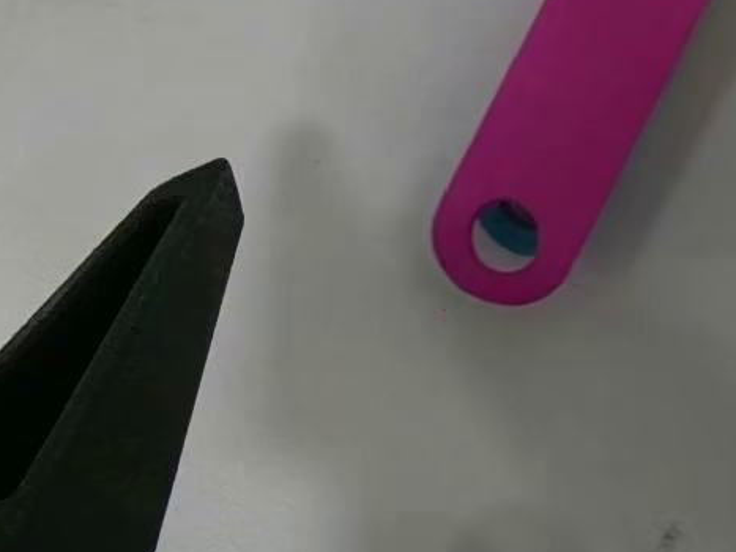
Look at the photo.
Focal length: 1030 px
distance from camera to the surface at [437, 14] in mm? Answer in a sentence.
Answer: I'd say 153 millimeters.
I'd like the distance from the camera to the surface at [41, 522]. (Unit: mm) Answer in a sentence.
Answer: It's roughly 84 millimeters from the lens.
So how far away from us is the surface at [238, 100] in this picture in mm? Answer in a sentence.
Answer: It's roughly 159 millimeters from the lens.
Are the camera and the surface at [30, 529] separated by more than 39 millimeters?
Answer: yes
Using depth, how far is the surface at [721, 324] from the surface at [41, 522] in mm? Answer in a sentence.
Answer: I'd say 95 millimeters.
